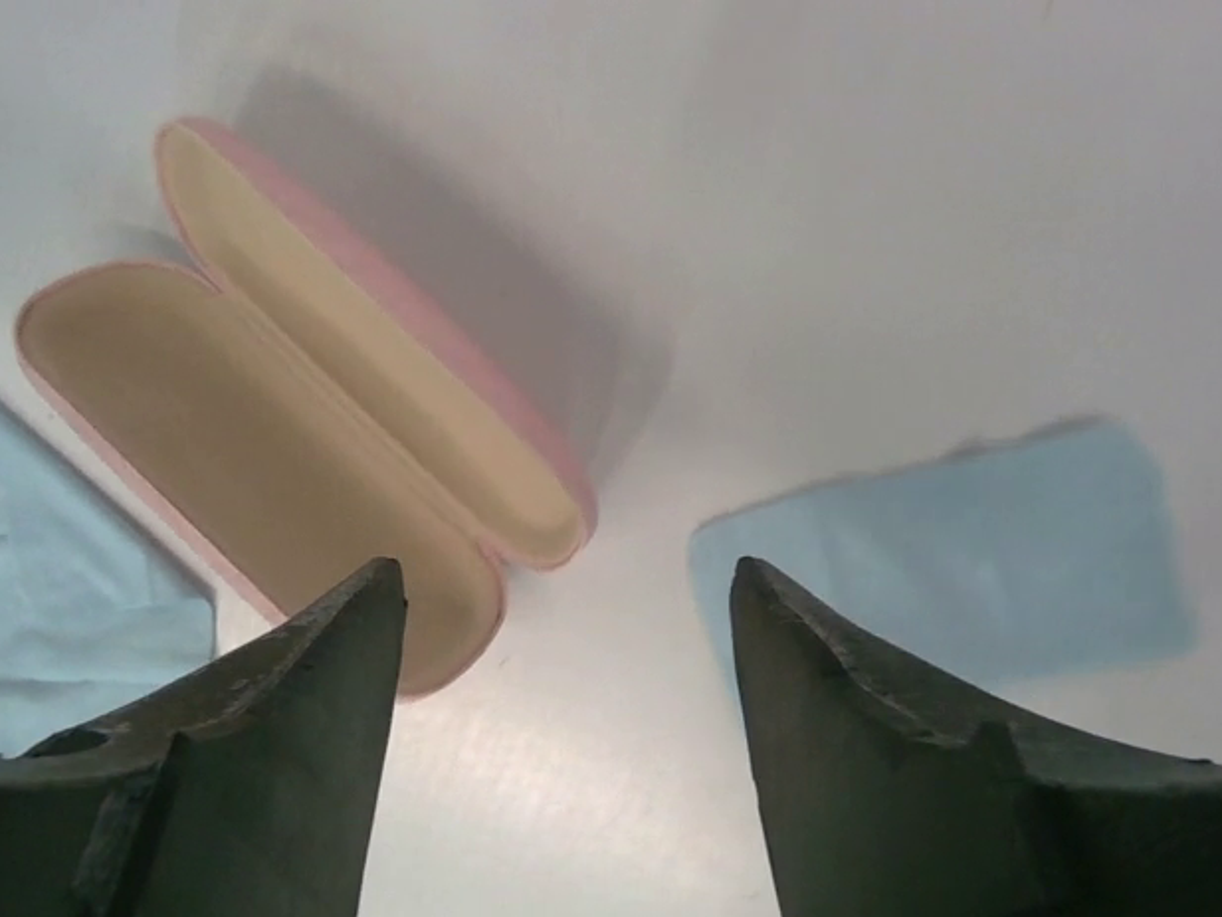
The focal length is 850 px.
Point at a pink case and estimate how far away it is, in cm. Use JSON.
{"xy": [270, 385], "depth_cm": 26.3}
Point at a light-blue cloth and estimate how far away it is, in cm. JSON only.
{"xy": [18, 614], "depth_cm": 28.1}
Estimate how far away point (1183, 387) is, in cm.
24.0
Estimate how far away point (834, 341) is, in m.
0.25
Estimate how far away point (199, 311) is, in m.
0.26
